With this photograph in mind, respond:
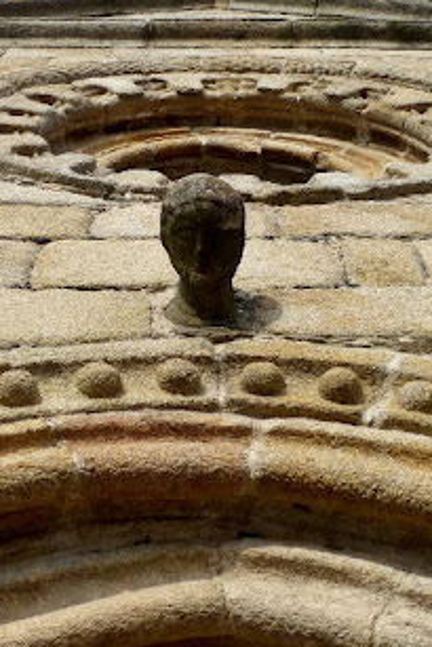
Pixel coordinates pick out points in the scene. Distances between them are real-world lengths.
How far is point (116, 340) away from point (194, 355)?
220 millimetres

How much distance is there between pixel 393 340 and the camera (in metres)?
2.69

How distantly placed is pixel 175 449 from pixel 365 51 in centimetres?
479

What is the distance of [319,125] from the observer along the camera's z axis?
550 cm

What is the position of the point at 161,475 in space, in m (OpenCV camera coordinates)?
(-0.12, 0.32, 2.22)

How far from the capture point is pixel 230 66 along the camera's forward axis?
237 inches

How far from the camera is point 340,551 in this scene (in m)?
2.20

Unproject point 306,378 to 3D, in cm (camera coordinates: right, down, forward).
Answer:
(22, 13, 250)

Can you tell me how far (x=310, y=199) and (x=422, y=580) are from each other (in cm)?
190

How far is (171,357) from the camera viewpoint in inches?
98.9

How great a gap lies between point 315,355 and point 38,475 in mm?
742

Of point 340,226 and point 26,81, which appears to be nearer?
point 340,226

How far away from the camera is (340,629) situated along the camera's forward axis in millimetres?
2034

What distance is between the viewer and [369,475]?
220 centimetres

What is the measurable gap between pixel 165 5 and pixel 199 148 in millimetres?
3661

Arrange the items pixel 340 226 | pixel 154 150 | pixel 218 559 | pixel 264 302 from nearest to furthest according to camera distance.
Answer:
pixel 218 559 → pixel 264 302 → pixel 340 226 → pixel 154 150

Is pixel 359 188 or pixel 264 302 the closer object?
pixel 264 302

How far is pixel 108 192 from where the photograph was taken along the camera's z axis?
3770 mm

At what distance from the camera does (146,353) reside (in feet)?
8.25

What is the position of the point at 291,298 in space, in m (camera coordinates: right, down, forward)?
(0.21, -0.07, 2.89)

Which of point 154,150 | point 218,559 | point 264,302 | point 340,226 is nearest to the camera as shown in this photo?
point 218,559

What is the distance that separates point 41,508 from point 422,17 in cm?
635

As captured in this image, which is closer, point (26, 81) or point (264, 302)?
point (264, 302)
